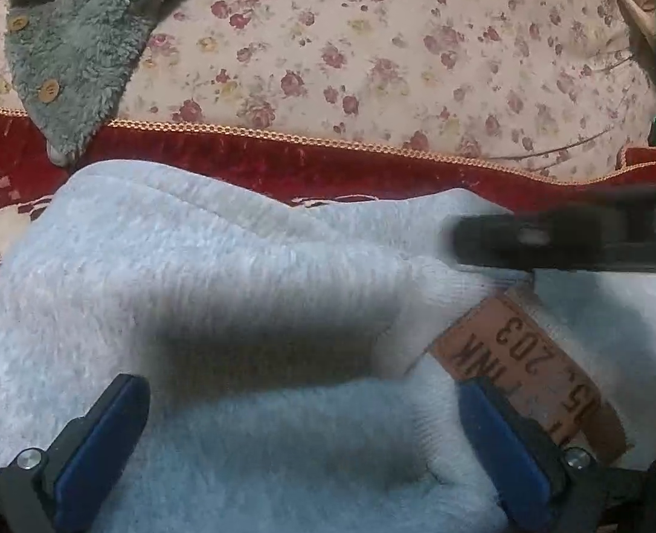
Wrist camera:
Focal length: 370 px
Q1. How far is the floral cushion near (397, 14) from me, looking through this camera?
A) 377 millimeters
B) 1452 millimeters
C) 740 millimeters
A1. A)

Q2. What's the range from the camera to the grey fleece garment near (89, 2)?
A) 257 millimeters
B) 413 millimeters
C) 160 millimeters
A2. A)

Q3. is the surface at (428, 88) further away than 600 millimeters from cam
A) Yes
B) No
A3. B)

